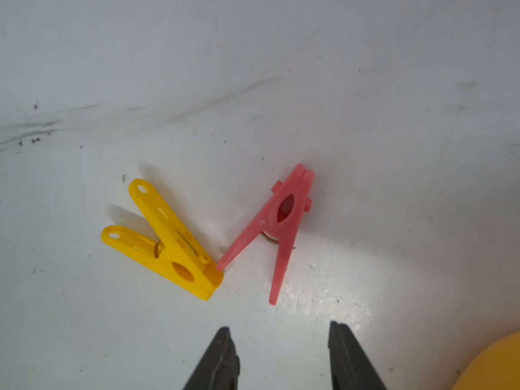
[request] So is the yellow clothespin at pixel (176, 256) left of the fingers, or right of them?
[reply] left
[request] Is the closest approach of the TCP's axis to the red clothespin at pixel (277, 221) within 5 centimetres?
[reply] yes
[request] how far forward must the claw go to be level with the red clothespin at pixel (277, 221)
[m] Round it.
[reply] around 0.03 metres
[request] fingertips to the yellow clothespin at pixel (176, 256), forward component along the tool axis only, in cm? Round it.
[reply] around 3 centimetres
